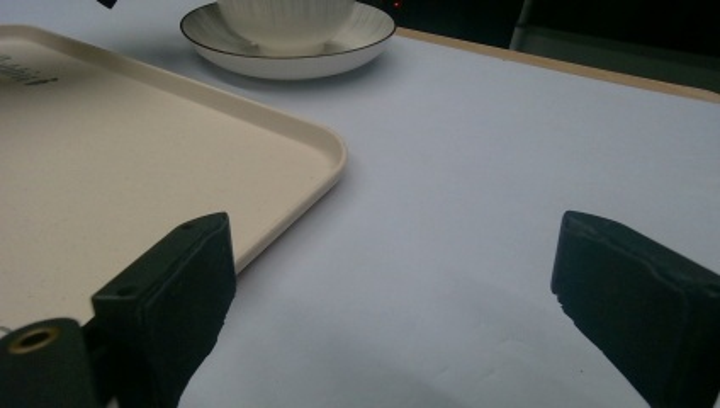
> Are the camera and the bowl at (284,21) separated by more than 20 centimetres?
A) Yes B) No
A
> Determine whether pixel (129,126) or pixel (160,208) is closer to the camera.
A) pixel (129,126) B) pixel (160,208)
B
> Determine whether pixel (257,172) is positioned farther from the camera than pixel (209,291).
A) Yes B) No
A
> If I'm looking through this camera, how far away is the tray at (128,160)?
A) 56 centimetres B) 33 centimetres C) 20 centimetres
C
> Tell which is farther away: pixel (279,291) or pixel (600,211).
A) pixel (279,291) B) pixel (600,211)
B
